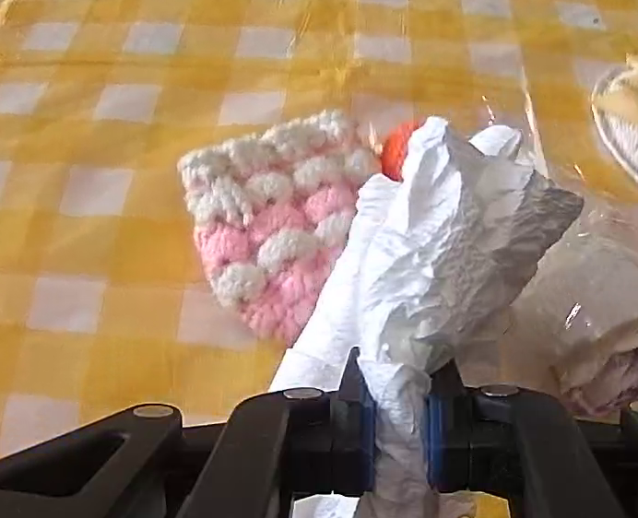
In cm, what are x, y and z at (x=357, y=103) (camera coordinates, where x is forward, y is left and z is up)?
(33.5, -1.8, 7.7)

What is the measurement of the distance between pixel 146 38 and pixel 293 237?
0.177 m

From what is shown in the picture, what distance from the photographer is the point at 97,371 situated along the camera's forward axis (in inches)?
9.94

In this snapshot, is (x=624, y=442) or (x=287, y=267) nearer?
(x=624, y=442)

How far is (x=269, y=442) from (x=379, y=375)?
0.034 metres

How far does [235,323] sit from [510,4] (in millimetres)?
266

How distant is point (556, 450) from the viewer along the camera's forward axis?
8.2cm

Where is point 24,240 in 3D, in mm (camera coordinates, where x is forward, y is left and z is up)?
(282, 129, 6)

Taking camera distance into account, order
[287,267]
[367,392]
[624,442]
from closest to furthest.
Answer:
[624,442] → [367,392] → [287,267]

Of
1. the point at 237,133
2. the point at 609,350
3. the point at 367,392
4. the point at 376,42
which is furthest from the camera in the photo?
the point at 376,42

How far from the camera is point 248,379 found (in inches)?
10.03

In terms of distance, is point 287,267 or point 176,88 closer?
point 287,267

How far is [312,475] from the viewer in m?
0.101

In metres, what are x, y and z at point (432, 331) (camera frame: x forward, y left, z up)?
(0.123, -0.020, -0.013)

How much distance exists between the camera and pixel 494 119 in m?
0.335

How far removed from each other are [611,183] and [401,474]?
9.97 inches

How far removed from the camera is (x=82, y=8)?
371mm

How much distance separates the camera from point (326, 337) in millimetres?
138

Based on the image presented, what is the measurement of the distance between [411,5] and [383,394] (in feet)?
1.051

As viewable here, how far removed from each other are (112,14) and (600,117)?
281mm

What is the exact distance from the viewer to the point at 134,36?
0.358 meters

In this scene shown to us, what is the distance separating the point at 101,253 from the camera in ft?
0.922

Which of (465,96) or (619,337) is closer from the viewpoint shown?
(619,337)
